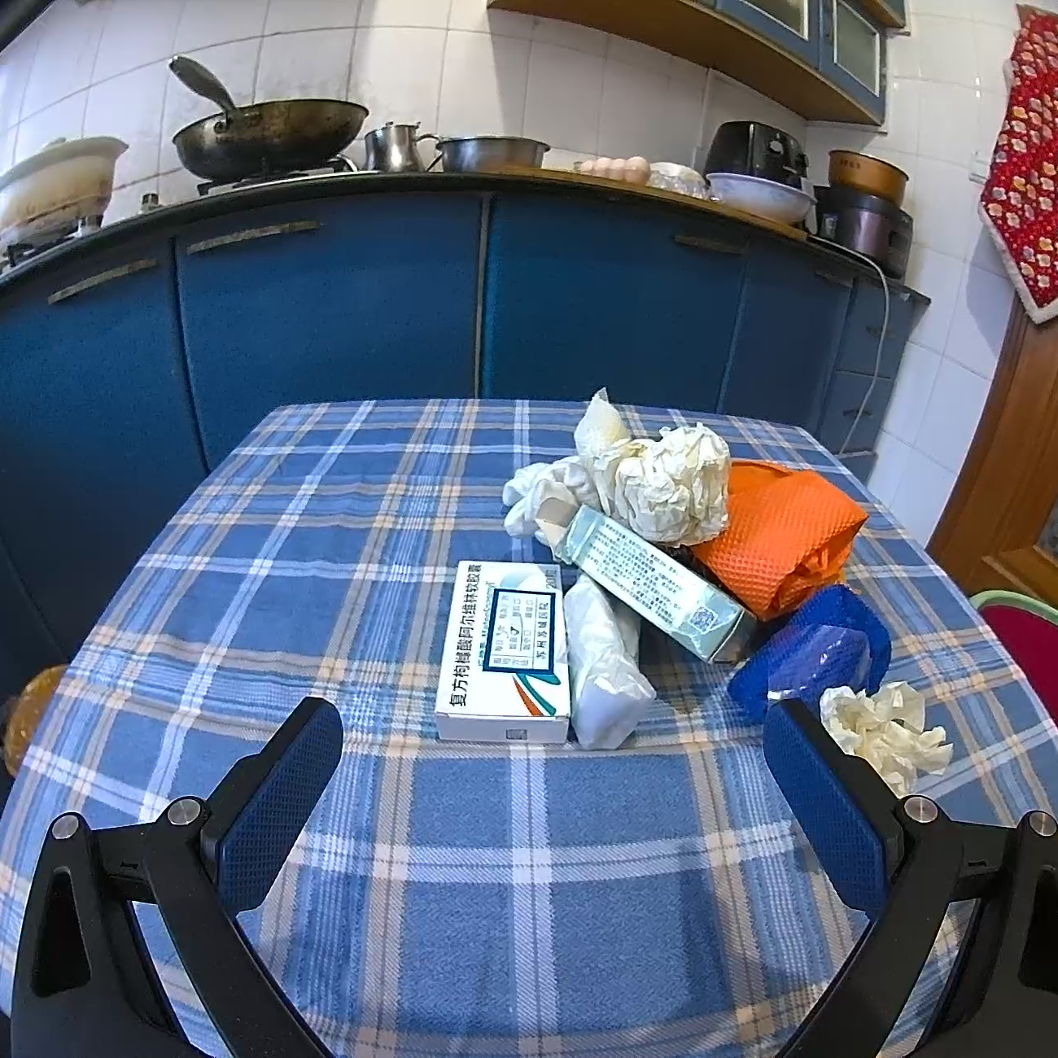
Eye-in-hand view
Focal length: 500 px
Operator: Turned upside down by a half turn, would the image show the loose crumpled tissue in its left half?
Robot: yes
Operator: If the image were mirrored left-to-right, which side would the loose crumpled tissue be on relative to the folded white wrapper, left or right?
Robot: left
